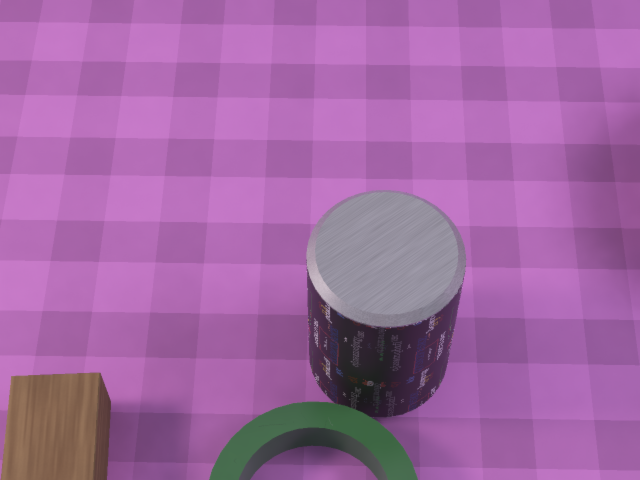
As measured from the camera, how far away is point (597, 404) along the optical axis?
0.634 meters

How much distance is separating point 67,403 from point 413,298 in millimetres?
183

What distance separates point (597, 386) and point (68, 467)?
276 mm

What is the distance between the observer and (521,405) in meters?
0.634

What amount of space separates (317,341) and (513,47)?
27.2 centimetres

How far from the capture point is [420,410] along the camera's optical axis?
24.92 inches

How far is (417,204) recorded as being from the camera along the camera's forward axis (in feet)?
1.868

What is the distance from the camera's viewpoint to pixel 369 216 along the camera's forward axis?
56.6cm

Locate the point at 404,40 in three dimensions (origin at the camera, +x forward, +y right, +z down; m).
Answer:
(0.767, 0.054, -0.127)

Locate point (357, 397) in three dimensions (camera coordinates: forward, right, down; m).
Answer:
(0.609, 0.019, 0.080)

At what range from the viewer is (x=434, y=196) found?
704mm

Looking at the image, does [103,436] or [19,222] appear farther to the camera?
[19,222]

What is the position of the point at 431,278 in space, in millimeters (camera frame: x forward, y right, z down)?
(548, 51, 17)

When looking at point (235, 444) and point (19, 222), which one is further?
point (19, 222)

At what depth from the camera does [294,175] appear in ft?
2.337

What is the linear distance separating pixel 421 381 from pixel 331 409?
0.048m

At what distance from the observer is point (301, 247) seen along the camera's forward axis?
0.686 meters

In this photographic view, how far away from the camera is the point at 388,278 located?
54.8 centimetres

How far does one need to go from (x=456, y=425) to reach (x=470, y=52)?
0.254 metres

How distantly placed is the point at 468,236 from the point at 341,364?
5.57 inches
